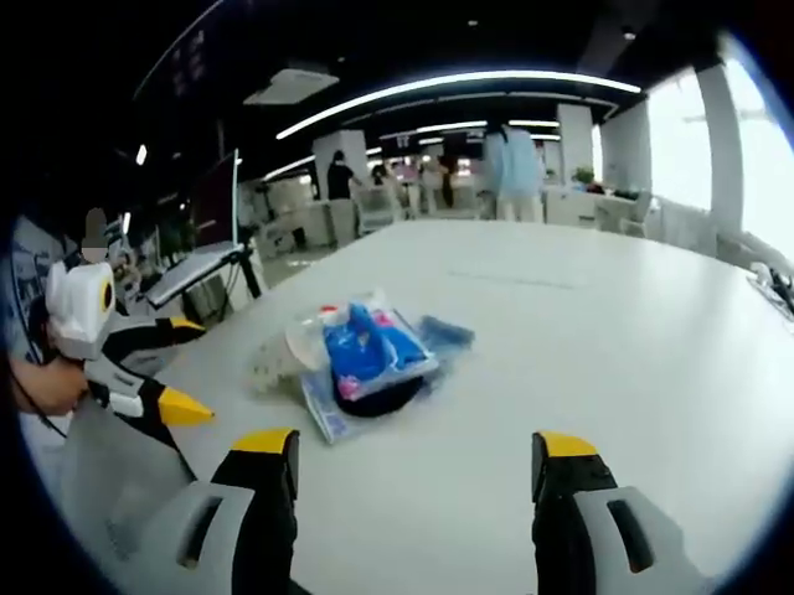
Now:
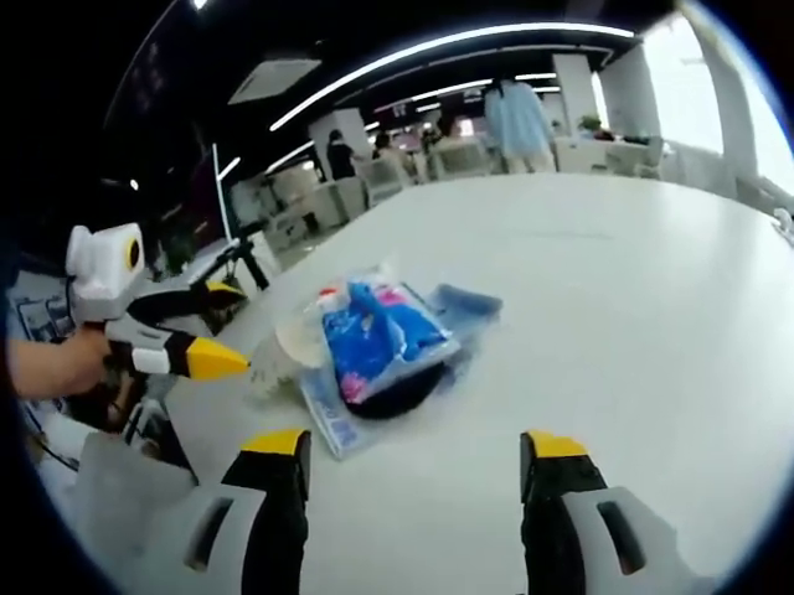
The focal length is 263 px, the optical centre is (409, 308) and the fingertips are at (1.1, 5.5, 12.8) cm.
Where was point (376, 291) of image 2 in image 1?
[372, 314]
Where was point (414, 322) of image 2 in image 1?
[403, 343]
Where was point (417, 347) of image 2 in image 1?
[403, 362]
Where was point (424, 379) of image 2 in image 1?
[406, 388]
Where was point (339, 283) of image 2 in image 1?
[340, 302]
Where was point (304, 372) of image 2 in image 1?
[304, 372]
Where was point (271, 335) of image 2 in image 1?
[278, 337]
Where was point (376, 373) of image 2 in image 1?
[370, 378]
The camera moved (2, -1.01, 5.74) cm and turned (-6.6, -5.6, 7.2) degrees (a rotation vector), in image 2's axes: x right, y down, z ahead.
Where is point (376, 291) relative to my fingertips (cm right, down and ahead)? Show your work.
Match in image 1: (372, 314)
Lens distortion: small
With the camera's turn undone = (372, 314) rotated by (6.6, 5.6, -7.2) degrees = (397, 287)
Shift in x = 397 − 376 = 21 px
Pixels from centre = 397 − 409 = -12 px
Depth = (focal length × move right − pixels from centre × move ahead) / shift = (263 × 2 − (-12) × 5.74) / 21 = (526 − (-68.88)) / 21 = 594.88 / 21 = 28.3 cm
Right of the camera = (x − centre x) × depth / focal length = (376 − 409) × 28.3 / 263 = -3.6 cm
Down from the camera = (y − centre y) × depth / focal length = (291 − 308) × 28.3 / 263 = -1.8 cm
Offset = (right, down, depth) − fingertips = (-3.6, -1.8, 28.3) − (1.1, 5.5, 12.8) = (-4.7, -7.3, 15.5) cm
Between the fingers? no
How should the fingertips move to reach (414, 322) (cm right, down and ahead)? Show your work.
Match in image 1: (403, 343)
Lens distortion: small
With the camera's turn undone = (403, 343) rotated by (6.6, 5.6, -7.2) degrees = (431, 311)
Shift in x = 431 − 414 = 17 px
Pixels from centre = 431 − 409 = 22 px
Depth = (focal length × move right − pixels from centre × move ahead) / shift = (263 × 2 − 22 × 5.74) / 17 = (526 − 126.28) / 17 = 399.72 / 17 = 23.5 cm
Right of the camera = (x − centre x) × depth / focal length = (414 − 409) × 23.5 / 263 = 0.4 cm
Down from the camera = (y − centre y) × depth / focal length = (322 − 308) × 23.5 / 263 = 1.3 cm
Offset = (right, down, depth) − fingertips = (0.4, 1.3, 23.5) − (1.1, 5.5, 12.8) = (-0.7, -4.2, 10.7) cm
Between the fingers? no
